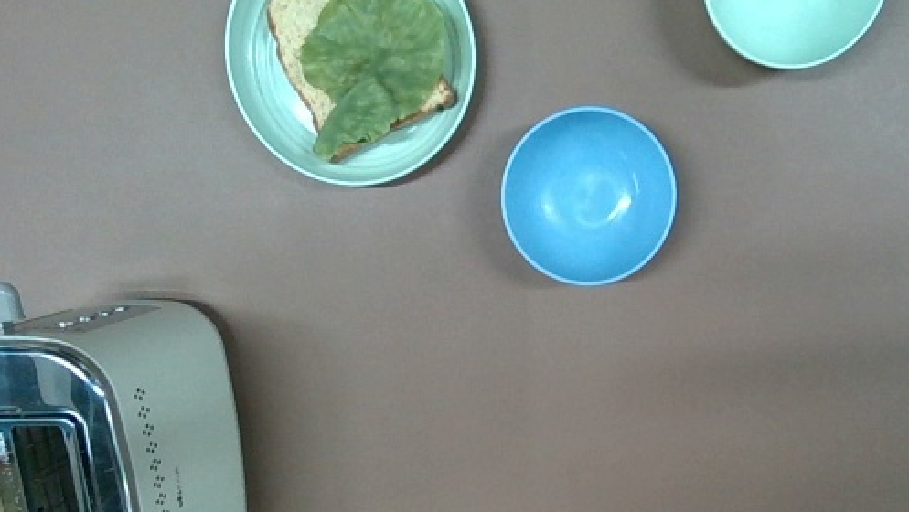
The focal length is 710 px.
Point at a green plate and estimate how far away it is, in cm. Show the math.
Position in the image: (271, 105)
Edges: (225, 53), (476, 53)
Size in pixels = 476 - 225 = 251 px
Actual size ≈ 19.8 cm
Distance from the camera = focal length × actual size / size in pixels = 710 × 19.8 / 251 = 56.0 cm
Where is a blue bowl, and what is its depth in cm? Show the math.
Position in the image: (588, 191)
Edges: (588, 106), (588, 284)
Size in pixels = 284 - 106 = 178 px
Actual size ≈ 13.6 cm
Distance from the camera = focal length × actual size / size in pixels = 710 × 13.6 / 178 = 54.2 cm
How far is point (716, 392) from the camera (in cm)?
63.0
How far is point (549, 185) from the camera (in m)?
0.582
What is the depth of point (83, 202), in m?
0.605
